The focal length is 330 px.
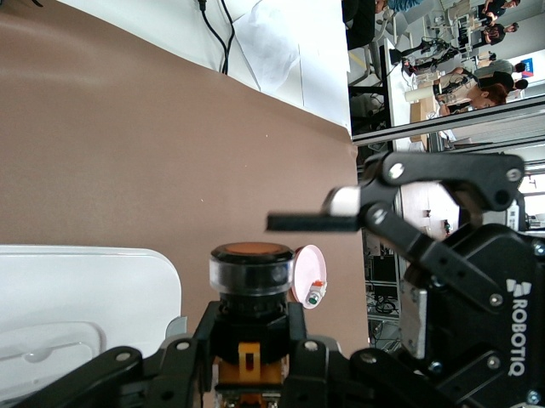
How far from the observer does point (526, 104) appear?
95.1 centimetres

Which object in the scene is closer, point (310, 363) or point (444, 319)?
point (310, 363)

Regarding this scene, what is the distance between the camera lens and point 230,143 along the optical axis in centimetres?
74.2

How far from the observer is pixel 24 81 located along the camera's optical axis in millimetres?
429

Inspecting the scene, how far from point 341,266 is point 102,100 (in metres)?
0.901

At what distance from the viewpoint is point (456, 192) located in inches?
5.90

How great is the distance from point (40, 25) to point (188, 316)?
1.671ft

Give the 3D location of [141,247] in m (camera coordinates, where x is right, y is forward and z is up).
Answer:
(-0.222, 0.547, -0.067)

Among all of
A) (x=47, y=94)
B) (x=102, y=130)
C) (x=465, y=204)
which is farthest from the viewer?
(x=102, y=130)

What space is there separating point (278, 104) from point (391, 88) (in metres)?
1.318

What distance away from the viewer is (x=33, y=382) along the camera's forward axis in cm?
29.0

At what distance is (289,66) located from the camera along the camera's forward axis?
0.982 metres

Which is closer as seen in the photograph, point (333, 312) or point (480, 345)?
point (480, 345)

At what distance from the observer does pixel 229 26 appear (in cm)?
78.4

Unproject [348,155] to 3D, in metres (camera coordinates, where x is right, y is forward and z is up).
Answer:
(0.285, 1.281, 0.204)

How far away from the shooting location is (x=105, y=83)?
51.6cm

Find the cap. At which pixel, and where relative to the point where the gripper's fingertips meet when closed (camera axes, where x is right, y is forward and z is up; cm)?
[250,252], offset (0.0, -2.9, 4.4)

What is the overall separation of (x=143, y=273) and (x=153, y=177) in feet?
0.781
